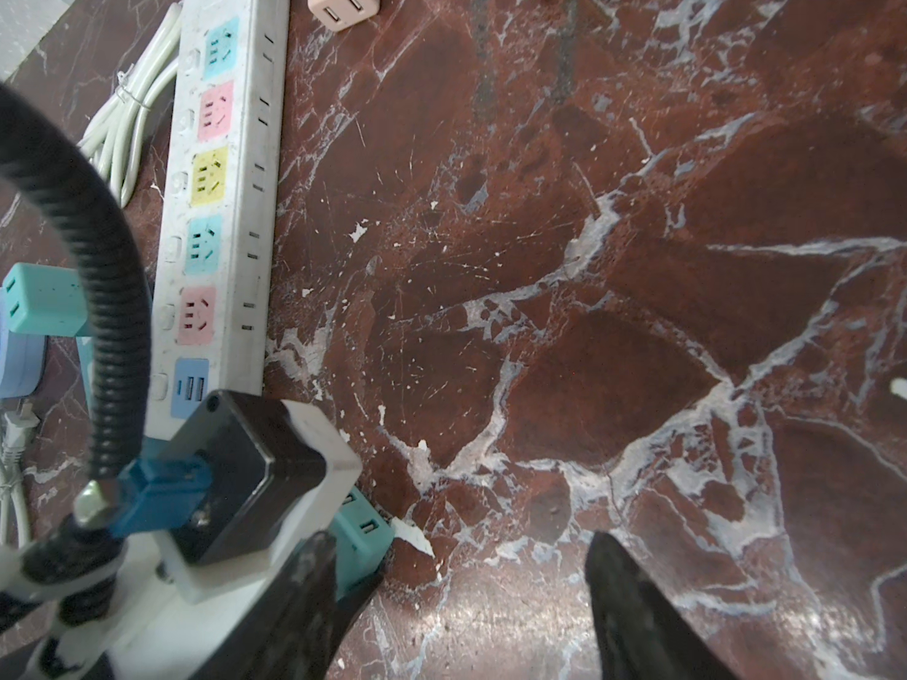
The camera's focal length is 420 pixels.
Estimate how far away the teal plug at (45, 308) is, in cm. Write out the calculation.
Actual size ≈ 4.3 cm
Edge pixels: (44, 334), (47, 266)
Apparent size = sqrt((47 - 44)^2 + (334 - 266)^2) = 68 px
Depth = focal length * actual size / apparent size = 420 * 4.3 / 68 = 26.6 cm
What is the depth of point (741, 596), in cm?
15.0
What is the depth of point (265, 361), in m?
0.270
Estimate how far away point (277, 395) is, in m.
0.262
